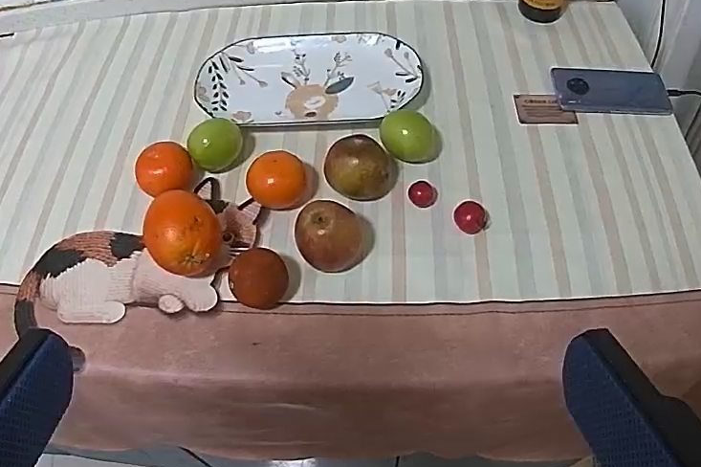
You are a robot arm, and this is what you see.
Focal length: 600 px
Hey, can you tell me if the dark red fruit at (x=260, y=277) is wider than 100 millimetres?
(A) No
(B) Yes

A

which way does the big orange at (x=181, y=233) move in the image to get to the striped cloth at (x=54, y=127), up or down?
(A) up
(B) down

A

Which way must the striped cloth at (x=54, y=127) move to reach the dark red fruit at (x=260, y=277), left or right?
(A) right
(B) left

A

Would a person carrying the big orange at (x=181, y=233) over to the striped cloth at (x=54, y=127) have to move it toward the right or the left side of the photo?
(A) right
(B) left

B

What should the robot do to move the printed cat at (x=102, y=280) to where the striped cloth at (x=54, y=127) is? Give the distances along the camera's left/right, up/down and forward/back.
(A) left 128 millimetres / up 170 millimetres / forward 157 millimetres
(B) right 128 millimetres / up 170 millimetres / forward 157 millimetres
(C) left 128 millimetres / down 170 millimetres / forward 157 millimetres
(D) right 128 millimetres / down 170 millimetres / forward 157 millimetres

A

If someone slid the dark red fruit at (x=260, y=277) over to the striped cloth at (x=54, y=127), would it travel up or down in the frame?
(A) up
(B) down

A

